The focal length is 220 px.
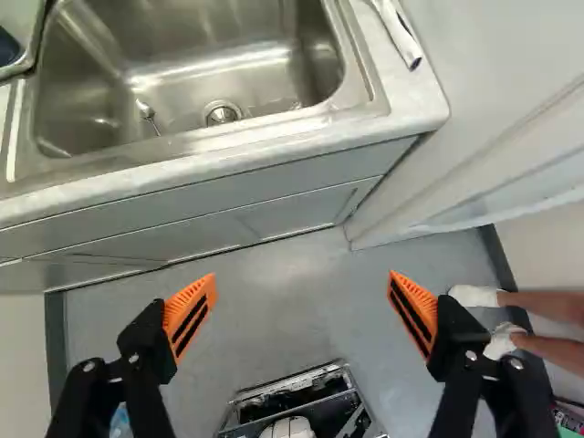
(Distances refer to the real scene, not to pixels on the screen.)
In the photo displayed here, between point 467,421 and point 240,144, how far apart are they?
1.165 ft

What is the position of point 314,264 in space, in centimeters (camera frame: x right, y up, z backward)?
(7.2, -19.8, -117.5)

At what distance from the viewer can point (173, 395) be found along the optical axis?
104.5 centimetres

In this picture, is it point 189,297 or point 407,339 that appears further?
point 407,339

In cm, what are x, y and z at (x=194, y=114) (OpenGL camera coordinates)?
(-28.4, 30.3, -58.2)

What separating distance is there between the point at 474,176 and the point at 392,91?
18.3 cm

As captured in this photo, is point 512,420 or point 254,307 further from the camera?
point 254,307

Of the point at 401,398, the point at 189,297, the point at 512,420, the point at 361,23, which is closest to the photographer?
the point at 512,420

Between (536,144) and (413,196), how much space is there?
0.822ft

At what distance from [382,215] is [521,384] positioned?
607 mm

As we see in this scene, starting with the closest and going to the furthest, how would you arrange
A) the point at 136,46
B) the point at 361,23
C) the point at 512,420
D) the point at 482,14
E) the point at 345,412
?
the point at 512,420, the point at 482,14, the point at 361,23, the point at 136,46, the point at 345,412

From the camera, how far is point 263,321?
3.654ft

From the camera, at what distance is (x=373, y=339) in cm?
110.6

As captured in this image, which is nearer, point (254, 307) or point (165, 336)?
point (165, 336)

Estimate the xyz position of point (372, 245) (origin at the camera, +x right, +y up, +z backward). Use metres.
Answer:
(0.310, -0.076, -0.944)

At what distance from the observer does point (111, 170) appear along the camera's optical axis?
32.2 cm

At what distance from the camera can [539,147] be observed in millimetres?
237

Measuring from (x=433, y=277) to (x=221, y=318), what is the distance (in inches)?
44.87

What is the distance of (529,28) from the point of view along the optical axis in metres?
0.208

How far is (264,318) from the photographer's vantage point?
111.8 cm

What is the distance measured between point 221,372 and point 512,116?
133.6cm

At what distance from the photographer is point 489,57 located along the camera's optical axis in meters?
0.259

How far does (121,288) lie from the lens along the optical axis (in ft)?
3.753
